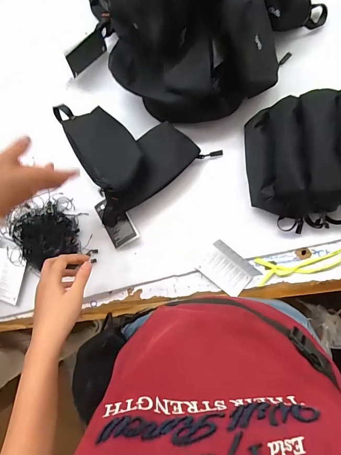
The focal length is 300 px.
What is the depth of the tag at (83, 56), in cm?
55.6
